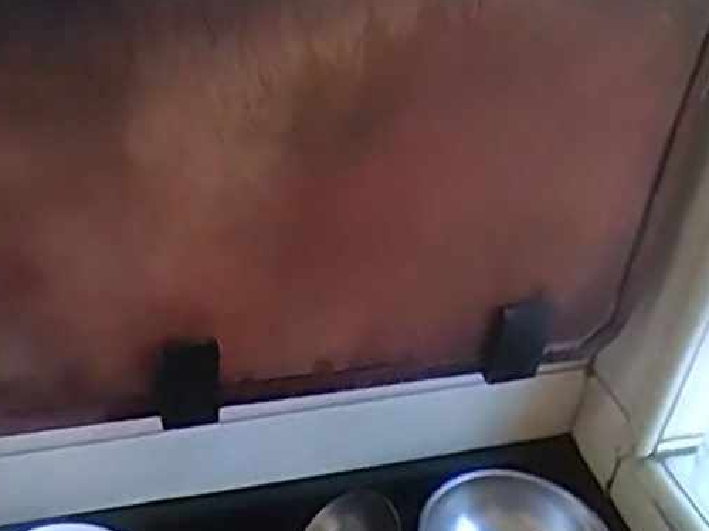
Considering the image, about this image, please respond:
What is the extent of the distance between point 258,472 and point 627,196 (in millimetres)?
297

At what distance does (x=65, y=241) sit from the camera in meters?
0.433

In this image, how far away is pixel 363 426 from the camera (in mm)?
635

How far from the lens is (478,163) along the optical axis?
1.575ft

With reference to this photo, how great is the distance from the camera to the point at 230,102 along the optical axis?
16.40 inches

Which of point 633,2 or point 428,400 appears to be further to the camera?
point 428,400

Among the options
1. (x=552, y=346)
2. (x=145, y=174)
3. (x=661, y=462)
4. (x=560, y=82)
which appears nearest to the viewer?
(x=145, y=174)

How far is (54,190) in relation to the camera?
41.6 centimetres

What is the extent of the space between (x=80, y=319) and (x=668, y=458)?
39.3 centimetres

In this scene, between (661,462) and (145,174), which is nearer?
(145,174)

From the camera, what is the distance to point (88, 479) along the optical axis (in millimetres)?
589

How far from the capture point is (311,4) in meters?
0.404

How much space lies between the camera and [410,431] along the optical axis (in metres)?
0.651

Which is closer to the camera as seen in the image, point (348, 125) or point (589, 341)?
point (348, 125)

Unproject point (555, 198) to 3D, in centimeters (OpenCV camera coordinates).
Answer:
(10.6, -3.5, 50.8)

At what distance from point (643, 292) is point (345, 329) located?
0.635 ft

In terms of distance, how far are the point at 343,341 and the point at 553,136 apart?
156 mm

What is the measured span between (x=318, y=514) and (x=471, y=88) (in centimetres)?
32.4

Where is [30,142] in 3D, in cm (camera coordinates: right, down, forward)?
(-13.9, -5.3, 39.6)

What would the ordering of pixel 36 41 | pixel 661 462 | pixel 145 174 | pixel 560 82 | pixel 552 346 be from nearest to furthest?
pixel 36 41 → pixel 145 174 → pixel 560 82 → pixel 552 346 → pixel 661 462

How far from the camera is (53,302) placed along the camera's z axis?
44.8cm

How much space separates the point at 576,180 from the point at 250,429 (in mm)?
259

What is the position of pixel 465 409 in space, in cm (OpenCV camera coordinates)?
(7.6, 9.9, 65.2)
